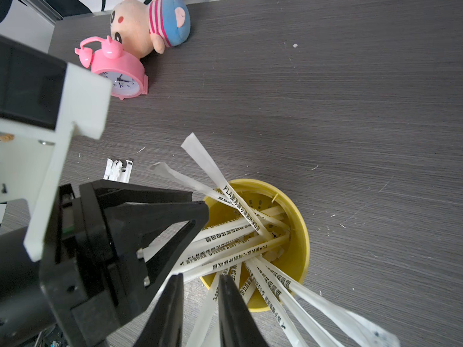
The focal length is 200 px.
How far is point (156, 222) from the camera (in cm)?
13.1
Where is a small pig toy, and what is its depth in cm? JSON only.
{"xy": [150, 27], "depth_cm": 39.0}
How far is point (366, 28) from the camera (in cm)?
32.2
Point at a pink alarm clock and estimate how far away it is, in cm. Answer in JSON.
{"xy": [116, 65], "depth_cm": 37.1}
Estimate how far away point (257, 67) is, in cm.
37.7
